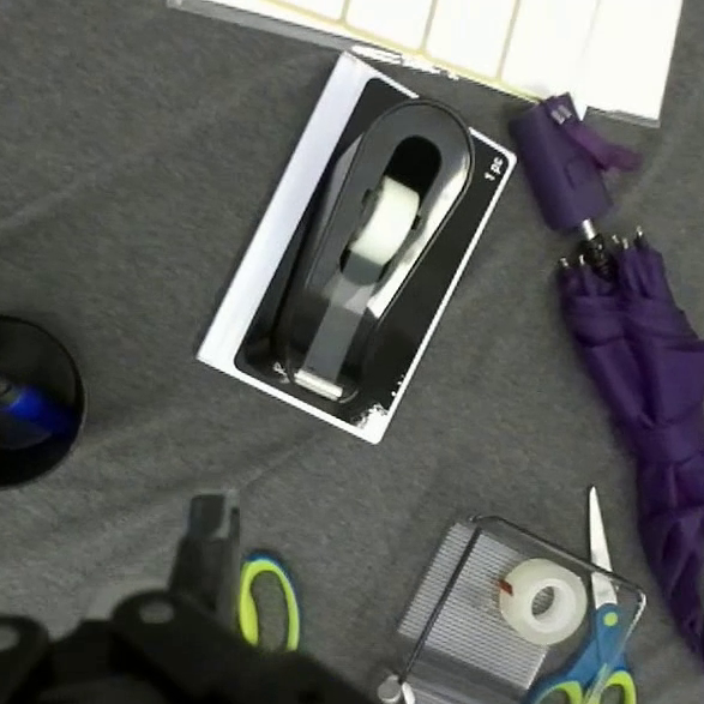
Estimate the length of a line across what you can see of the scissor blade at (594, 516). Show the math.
Actual size ≈ 5.8 cm
Edge pixels: (591, 487), (601, 568)
Size in pixels = √((601 - 591)² + (568 - 487)²) = 82 px
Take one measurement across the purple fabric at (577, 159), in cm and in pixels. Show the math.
Actual size ≈ 7.5 cm
Edge pixels: (547, 99), (604, 213)
Size in pixels = √((604 - 547)² + (213 - 99)²) = 127 px
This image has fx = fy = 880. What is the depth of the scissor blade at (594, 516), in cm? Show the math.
Distance = focal length × actual size / size in pixels = 880 × 5.8 / 82 = 62.2 cm
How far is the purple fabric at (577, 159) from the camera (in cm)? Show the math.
Distance = focal length × actual size / size in pixels = 880 × 7.5 / 127 = 52.0 cm
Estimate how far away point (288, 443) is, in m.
0.548
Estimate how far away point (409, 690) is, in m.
0.591
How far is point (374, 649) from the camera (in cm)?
58.4
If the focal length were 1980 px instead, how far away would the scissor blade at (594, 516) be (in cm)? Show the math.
Distance = focal length × actual size / size in pixels = 1980 × 5.8 / 82 = 140.0 cm
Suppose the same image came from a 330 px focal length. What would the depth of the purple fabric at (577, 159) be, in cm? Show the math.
Distance = focal length × actual size / size in pixels = 330 × 7.5 / 127 = 19.5 cm
